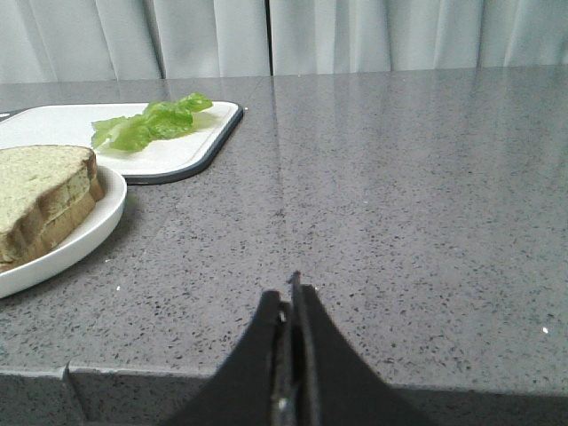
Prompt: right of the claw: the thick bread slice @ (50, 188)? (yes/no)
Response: no

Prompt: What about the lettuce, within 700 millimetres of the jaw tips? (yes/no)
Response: yes

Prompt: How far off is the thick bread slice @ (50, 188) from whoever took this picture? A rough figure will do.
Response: 291 millimetres or so.

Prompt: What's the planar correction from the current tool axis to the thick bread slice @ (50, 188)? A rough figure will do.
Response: Move 157 millimetres to the left and 22 millimetres down.

